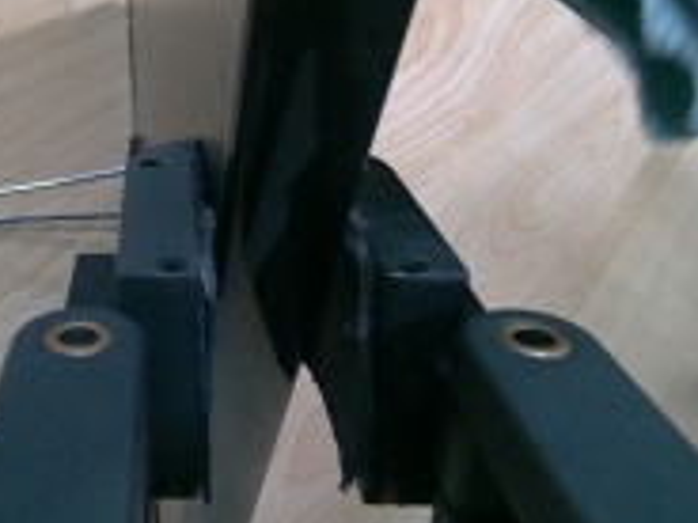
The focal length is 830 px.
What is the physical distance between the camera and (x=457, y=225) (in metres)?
0.41

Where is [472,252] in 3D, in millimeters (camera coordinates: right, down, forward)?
(55, -5, 404)

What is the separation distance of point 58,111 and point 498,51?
0.31 meters

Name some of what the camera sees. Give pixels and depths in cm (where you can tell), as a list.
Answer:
- bent wire clip (20, 202)
- thin board (278, 126): 7.8 cm

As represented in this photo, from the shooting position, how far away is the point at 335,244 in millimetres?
89

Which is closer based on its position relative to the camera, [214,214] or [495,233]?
[214,214]

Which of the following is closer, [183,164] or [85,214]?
[183,164]

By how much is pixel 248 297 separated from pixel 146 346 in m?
0.02

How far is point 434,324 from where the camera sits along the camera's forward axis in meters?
0.08

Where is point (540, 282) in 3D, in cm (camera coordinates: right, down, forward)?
(8.7, 0.9, 41.6)

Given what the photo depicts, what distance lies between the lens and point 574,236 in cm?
45.5

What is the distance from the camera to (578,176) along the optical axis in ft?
1.62

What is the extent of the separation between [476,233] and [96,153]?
0.19 meters

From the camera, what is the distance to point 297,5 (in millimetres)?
70

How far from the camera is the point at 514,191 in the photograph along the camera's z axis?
453mm

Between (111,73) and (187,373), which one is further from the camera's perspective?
(111,73)

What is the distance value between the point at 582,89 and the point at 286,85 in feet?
1.72

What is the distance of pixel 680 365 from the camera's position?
1.422ft
